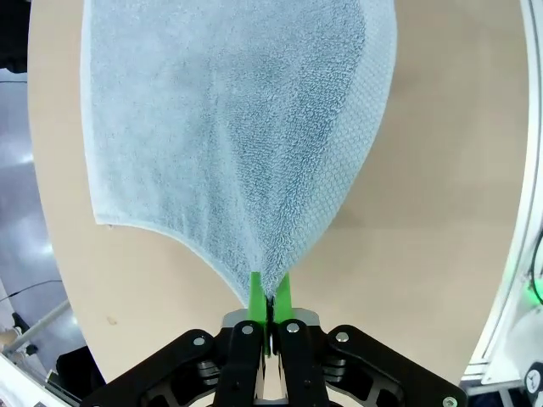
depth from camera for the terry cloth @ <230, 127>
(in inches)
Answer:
9.6 inches.
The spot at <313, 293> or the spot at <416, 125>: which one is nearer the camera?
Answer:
The spot at <416, 125>.
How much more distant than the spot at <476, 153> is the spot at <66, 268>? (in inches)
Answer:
7.2 inches.
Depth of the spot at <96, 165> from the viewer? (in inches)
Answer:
12.4 inches.
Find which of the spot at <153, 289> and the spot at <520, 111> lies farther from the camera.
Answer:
The spot at <153, 289>.
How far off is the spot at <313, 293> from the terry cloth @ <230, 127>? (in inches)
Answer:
7.1 inches.
